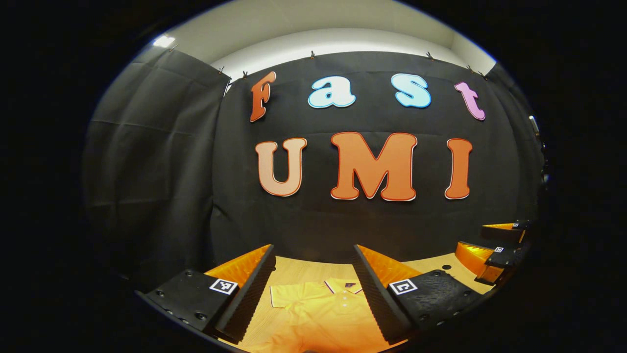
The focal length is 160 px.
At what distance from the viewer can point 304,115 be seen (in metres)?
0.714

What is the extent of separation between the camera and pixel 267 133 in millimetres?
777

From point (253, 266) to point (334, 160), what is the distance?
0.632m

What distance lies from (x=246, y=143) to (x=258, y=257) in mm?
861

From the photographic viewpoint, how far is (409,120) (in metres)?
0.572

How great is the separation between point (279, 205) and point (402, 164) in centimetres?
62.1

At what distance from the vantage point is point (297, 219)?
2.463ft

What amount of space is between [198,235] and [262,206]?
0.487 metres

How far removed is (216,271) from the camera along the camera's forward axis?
3.25 inches

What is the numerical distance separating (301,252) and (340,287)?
0.334 m

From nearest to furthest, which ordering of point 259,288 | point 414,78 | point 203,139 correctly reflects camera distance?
point 259,288
point 414,78
point 203,139

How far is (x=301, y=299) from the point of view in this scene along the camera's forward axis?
406mm

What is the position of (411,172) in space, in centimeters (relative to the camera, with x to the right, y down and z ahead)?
(41.8, -4.1, 57.8)

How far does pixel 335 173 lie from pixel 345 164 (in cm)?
6.0

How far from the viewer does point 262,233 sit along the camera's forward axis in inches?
31.81

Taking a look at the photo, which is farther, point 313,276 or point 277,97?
point 277,97

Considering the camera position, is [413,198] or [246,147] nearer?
[413,198]

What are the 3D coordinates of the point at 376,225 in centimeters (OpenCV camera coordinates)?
(28.9, 23.6, 65.6)

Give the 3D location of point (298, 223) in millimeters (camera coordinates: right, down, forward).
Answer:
(-81, 244, 751)

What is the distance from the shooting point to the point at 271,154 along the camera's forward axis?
2.536 feet

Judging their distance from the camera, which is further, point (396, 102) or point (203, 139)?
point (203, 139)

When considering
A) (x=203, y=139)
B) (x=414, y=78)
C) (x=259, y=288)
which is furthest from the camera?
(x=203, y=139)

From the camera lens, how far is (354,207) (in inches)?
26.74
